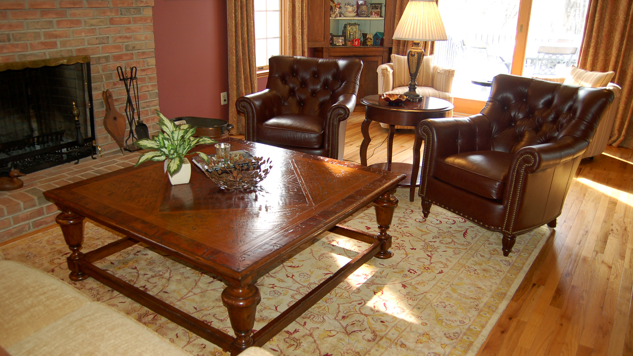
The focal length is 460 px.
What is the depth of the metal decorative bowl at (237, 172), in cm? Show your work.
Edge pixels: (203, 168), (272, 168)
Actual size ≈ 32.5 cm
Size in pixels = 272 - 203 = 69 px
Distance = focal length · actual size / size in pixels = 460 · 32.5 / 69 = 216.7 cm
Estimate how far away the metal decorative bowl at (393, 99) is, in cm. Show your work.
Edge pixels: (379, 96), (407, 98)
Actual size ≈ 21.2 cm
Size in pixels = √((407 - 379)² + (98 - 96)²) = 28 px
Distance = focal length · actual size / size in pixels = 460 · 21.2 / 28 = 348.3 cm
